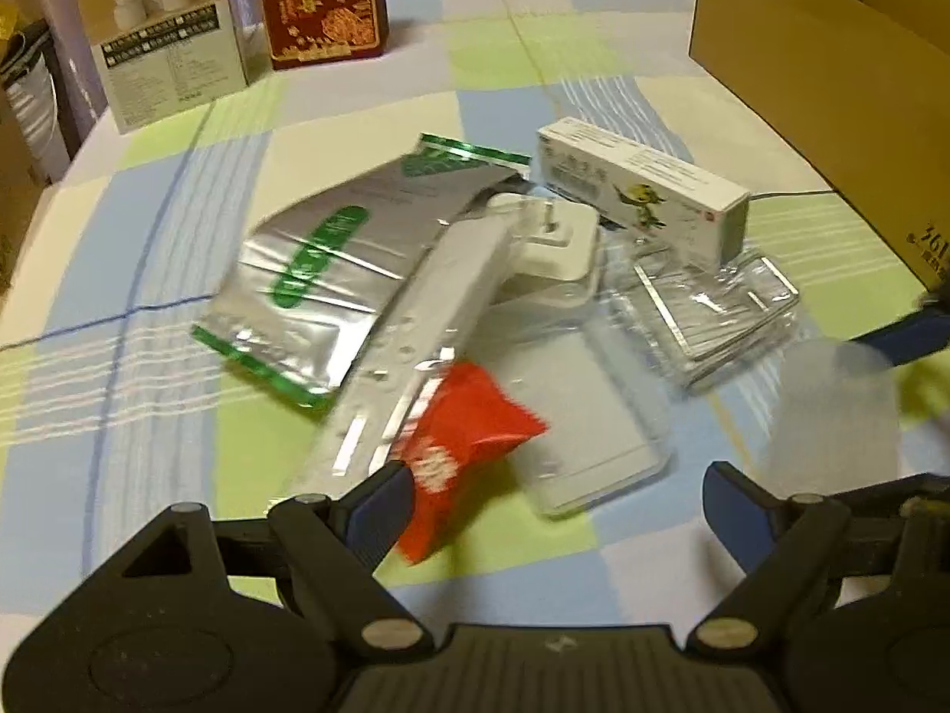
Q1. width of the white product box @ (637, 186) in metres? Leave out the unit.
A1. 0.043

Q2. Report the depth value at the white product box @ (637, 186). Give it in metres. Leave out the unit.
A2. 0.272

